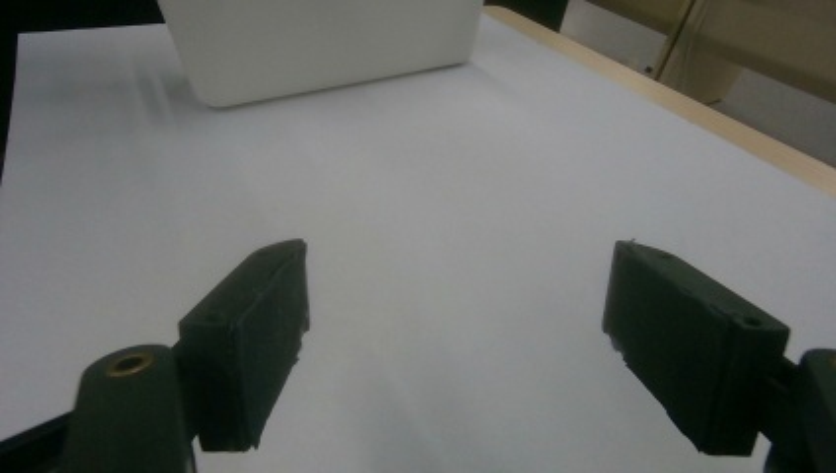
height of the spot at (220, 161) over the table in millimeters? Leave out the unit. 0
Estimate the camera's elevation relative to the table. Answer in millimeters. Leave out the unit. 177
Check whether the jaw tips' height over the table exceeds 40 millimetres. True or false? true
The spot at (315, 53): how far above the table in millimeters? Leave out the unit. 36
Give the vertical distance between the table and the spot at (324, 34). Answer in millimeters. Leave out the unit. 50
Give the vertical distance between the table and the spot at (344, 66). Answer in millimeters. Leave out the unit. 21
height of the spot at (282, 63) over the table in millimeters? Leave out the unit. 32
